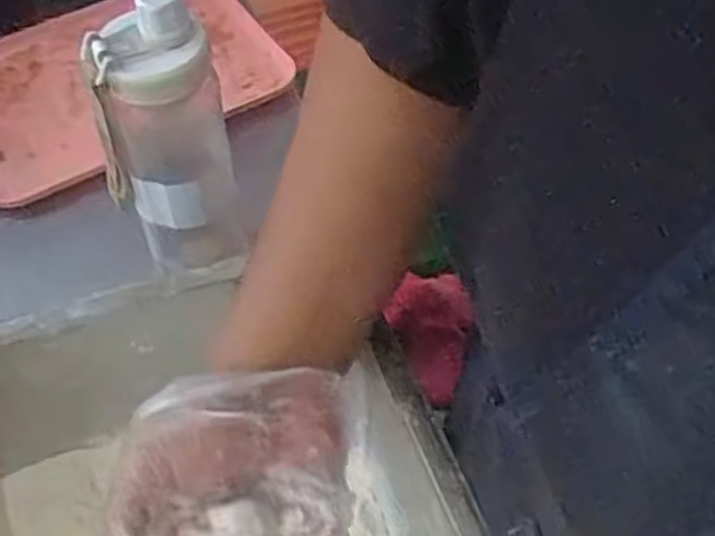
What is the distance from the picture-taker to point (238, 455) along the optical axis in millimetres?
342

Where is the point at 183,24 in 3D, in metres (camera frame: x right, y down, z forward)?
(-0.102, -0.143, 0.466)

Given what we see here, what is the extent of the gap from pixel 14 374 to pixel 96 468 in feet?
0.321

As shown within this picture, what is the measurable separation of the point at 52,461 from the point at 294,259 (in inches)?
9.12

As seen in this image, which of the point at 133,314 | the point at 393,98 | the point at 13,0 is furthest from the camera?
the point at 13,0

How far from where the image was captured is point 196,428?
33.5 centimetres

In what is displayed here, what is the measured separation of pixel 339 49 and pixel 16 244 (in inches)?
14.83

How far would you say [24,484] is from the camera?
0.498 meters

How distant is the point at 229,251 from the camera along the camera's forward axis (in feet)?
1.979

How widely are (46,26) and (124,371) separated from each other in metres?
0.484

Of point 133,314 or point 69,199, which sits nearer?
point 133,314

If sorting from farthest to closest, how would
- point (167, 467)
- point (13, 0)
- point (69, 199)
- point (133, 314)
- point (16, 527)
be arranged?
1. point (13, 0)
2. point (69, 199)
3. point (16, 527)
4. point (133, 314)
5. point (167, 467)

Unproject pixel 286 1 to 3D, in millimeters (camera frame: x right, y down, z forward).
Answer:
(-142, -531, 1595)

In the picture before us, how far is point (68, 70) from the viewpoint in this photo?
75.0 cm

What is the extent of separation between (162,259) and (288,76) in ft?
0.717

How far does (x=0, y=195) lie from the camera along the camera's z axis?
2.154ft

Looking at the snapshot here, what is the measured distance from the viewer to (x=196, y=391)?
1.130 ft

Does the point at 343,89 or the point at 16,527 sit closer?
the point at 343,89

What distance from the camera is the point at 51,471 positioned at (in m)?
0.500

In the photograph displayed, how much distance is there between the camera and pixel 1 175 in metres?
0.672

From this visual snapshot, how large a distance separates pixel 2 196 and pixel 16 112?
0.107 m

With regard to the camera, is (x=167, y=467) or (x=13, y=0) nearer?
(x=167, y=467)

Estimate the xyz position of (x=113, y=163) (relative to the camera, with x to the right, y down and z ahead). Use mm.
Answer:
(-158, -68, 516)
